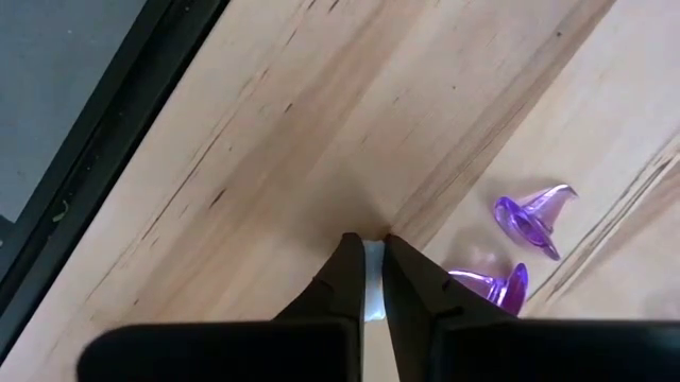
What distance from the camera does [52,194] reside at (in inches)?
4.38

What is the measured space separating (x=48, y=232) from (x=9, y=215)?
0.014m

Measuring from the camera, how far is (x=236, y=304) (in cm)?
11.2

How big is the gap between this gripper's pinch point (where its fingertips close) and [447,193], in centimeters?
2.7

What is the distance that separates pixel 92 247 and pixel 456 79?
0.128m

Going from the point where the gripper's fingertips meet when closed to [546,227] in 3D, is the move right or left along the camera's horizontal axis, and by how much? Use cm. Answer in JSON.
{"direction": "right", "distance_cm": 5.1}

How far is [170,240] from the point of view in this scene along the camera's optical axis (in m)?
0.111

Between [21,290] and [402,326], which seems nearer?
[402,326]

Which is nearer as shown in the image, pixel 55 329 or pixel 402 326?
pixel 402 326

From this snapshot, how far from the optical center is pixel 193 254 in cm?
11.1

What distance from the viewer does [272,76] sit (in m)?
0.104

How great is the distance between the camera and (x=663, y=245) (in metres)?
0.103

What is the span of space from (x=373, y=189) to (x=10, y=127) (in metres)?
0.119

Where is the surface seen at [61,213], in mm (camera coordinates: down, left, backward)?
(8, 94, -112)

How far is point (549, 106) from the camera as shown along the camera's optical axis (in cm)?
10.1

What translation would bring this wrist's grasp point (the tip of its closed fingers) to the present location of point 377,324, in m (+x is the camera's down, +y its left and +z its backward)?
(0.025, 0.000, -0.002)

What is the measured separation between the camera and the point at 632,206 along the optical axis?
0.337 feet

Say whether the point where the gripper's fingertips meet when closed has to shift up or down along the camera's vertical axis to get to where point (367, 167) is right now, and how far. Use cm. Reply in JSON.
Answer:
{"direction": "up", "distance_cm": 2.6}

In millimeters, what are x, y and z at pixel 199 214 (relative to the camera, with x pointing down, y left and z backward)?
(8, 47, -110)

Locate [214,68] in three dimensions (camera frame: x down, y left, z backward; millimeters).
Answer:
(-37, 40, -104)

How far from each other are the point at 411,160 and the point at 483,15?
47mm

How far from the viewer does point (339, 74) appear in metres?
0.103

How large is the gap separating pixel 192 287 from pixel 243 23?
85 millimetres

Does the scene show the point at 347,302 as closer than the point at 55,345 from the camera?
Yes

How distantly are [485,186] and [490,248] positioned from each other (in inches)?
0.77
